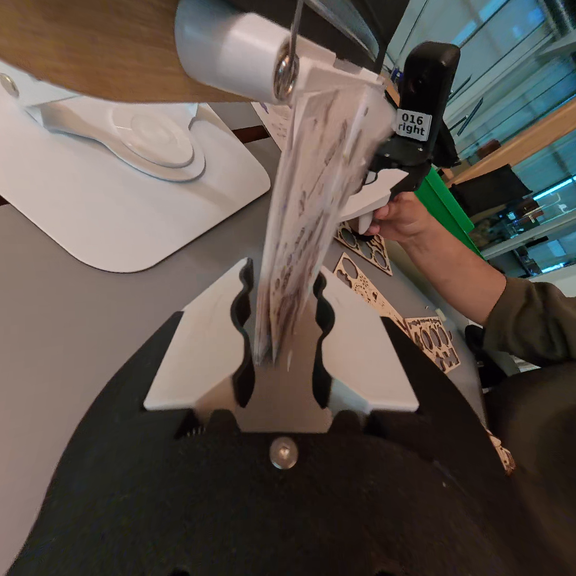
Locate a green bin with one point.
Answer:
(442, 202)

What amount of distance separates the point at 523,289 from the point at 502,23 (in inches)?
287.39

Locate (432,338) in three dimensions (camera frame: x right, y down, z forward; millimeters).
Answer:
(245, 86, 410)

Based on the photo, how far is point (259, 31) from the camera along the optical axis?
2.18 inches

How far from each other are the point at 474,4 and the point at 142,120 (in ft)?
25.026

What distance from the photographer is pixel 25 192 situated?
13.3 centimetres

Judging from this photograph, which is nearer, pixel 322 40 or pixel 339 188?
pixel 322 40

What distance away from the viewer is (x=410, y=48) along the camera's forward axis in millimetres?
4736

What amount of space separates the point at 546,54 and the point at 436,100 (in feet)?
21.569

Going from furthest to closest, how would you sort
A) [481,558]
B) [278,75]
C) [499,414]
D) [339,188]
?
[499,414] → [339,188] → [278,75] → [481,558]

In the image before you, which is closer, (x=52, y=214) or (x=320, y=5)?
(x=320, y=5)

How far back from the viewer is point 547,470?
328 millimetres

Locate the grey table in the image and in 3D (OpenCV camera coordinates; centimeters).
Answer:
(78,327), at (-10.9, 2.1, 12.6)

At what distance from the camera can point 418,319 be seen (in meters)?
0.395

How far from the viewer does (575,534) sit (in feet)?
0.904

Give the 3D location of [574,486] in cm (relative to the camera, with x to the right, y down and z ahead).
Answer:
(35.5, 24.6, 29.9)

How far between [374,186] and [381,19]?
11.4cm

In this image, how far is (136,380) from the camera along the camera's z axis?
0.225ft

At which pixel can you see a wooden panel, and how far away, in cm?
(78,43), 4.1 cm

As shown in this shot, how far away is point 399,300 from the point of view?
392mm
